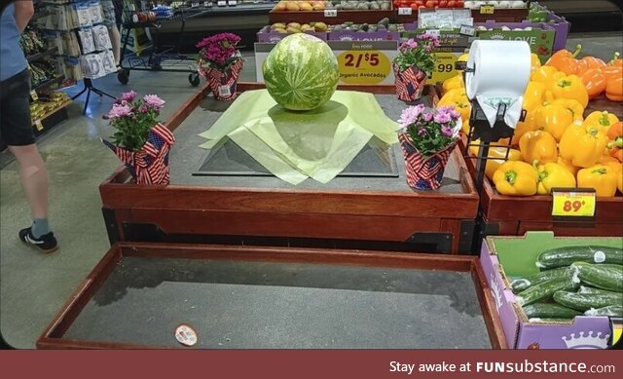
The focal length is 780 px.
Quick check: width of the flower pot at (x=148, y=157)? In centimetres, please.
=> About 17.1 centimetres
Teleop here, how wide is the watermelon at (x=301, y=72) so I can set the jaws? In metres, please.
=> About 0.258 metres
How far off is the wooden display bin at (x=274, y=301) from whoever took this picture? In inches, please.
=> About 86.5 inches
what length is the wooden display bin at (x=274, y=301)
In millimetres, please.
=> About 1213 millimetres
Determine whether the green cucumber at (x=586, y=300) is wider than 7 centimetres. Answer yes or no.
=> No
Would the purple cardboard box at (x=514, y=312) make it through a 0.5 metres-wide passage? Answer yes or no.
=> Yes
